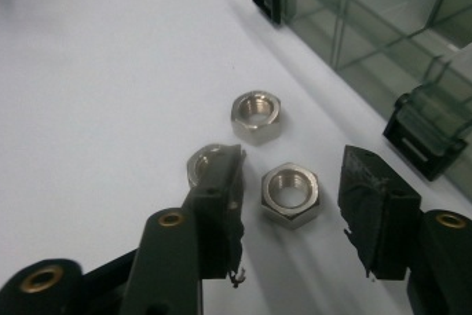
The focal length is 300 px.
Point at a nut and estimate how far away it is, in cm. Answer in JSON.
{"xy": [289, 182], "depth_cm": 10.8}
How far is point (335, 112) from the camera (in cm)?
14.0
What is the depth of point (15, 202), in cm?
12.6
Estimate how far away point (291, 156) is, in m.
0.13
